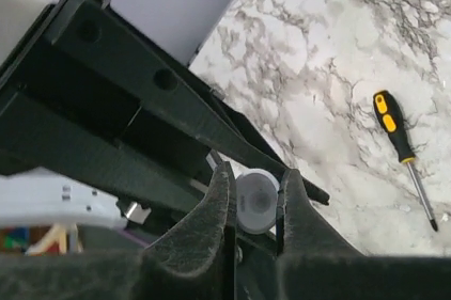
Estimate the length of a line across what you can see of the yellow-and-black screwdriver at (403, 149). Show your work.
True span: about 15.5 cm
Endpoints: (380, 91), (435, 231)
Apparent span = sqrt((435 - 380)^2 + (231 - 91)^2) = 150 px
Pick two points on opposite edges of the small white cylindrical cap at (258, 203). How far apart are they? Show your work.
True span: about 2.1 cm
Endpoints: (258, 169), (258, 233)
Apparent span = 233 - 169 = 64 px
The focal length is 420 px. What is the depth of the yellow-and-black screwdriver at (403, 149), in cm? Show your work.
Depth = focal length * true span / apparent span = 420 * 15.5 / 150 = 43.4 cm
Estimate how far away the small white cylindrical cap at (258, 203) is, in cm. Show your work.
Depth = focal length * true span / apparent span = 420 * 2.1 / 64 = 13.8 cm
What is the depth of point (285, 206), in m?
0.105
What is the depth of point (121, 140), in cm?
17.0
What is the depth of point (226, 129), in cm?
16.8
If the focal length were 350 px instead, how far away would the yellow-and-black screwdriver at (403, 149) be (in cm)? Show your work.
Depth = focal length * true span / apparent span = 350 * 15.5 / 150 = 36.2 cm
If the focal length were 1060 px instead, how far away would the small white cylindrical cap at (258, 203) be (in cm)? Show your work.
Depth = focal length * true span / apparent span = 1060 * 2.1 / 64 = 34.8 cm
